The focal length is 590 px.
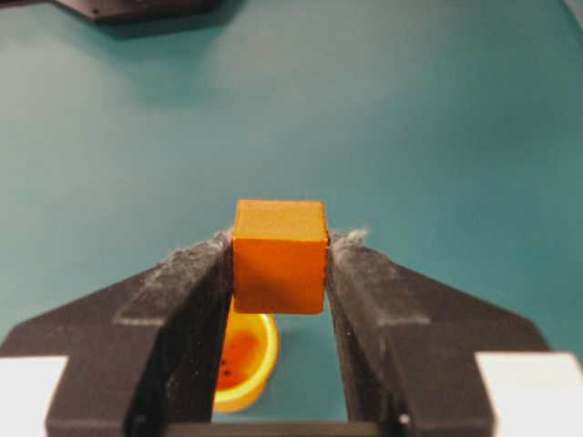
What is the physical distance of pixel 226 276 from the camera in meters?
0.137

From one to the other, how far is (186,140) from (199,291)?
0.338 m

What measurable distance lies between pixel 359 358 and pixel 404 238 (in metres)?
0.288

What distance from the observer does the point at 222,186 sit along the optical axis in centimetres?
41.8

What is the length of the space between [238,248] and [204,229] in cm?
26.4

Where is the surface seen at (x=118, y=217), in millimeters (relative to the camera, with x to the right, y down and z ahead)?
(-115, -7, 404)

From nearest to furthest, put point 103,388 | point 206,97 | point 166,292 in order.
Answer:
point 103,388, point 166,292, point 206,97

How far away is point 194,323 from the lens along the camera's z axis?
11.0 centimetres

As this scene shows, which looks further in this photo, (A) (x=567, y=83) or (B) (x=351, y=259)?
(A) (x=567, y=83)

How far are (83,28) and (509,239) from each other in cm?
37.2

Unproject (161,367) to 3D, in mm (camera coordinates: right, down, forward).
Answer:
(-19, 22, 91)

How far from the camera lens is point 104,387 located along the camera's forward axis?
7.8 cm

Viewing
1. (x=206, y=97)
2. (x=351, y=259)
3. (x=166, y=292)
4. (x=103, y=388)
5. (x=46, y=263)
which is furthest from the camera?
(x=206, y=97)

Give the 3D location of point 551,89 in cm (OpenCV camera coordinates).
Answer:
(20.9, -10.9, 46.9)

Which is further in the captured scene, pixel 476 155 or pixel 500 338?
pixel 476 155

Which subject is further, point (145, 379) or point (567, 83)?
point (567, 83)

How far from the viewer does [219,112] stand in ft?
1.475

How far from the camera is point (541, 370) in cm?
7.7

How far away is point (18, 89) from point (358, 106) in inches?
10.30

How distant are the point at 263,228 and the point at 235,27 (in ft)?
1.273

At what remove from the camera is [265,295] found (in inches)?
5.82

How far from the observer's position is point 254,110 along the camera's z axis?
1.481ft

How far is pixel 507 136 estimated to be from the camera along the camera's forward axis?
44.6 centimetres
